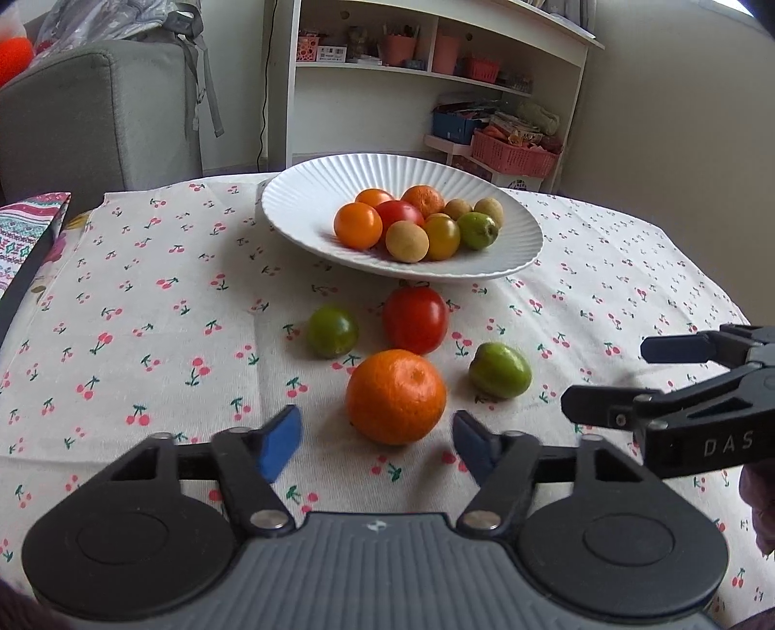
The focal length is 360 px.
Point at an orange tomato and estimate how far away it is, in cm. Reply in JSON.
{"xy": [356, 222], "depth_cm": 22.0}
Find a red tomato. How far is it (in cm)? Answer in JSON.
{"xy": [415, 316], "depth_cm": 18.6}
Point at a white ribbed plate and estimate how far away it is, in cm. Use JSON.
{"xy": [302, 200], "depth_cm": 26.0}
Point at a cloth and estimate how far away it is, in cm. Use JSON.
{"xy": [173, 316], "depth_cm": 19.9}
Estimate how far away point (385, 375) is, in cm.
14.3
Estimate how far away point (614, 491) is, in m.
0.06
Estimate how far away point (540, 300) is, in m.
0.26
